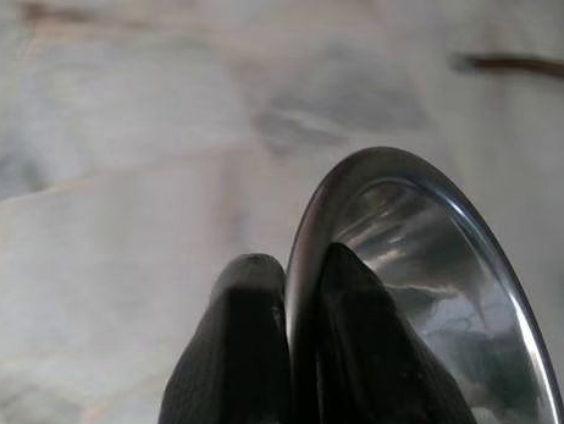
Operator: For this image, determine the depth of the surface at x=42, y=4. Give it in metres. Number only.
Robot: 0.770
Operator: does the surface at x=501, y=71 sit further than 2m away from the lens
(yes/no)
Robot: No
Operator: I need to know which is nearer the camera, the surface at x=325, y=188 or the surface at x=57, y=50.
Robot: surface at x=325, y=188
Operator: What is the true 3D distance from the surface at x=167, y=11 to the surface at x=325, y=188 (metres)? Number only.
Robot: 0.782
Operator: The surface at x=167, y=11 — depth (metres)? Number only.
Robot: 0.789
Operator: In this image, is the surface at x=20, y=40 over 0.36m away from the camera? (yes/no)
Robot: Yes
